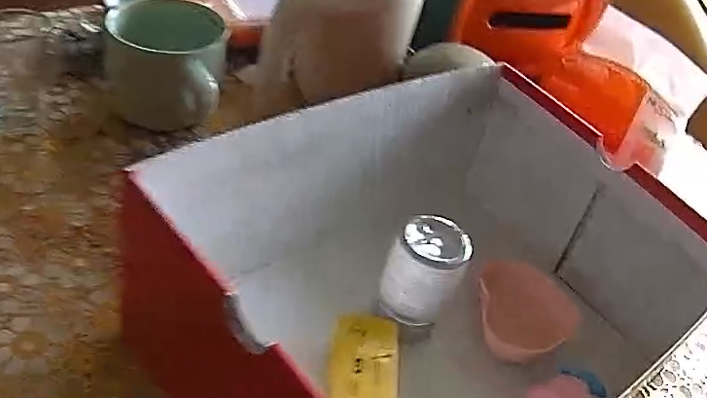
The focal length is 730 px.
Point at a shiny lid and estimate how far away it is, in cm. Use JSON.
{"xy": [436, 236], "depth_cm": 37.3}
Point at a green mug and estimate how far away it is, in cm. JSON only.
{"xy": [165, 60], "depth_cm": 45.8}
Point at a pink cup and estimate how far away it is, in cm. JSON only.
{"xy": [527, 308], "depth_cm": 40.7}
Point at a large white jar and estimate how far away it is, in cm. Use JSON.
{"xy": [350, 12], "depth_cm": 48.7}
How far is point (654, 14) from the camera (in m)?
0.925
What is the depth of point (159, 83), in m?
0.474
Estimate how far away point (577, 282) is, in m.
0.448
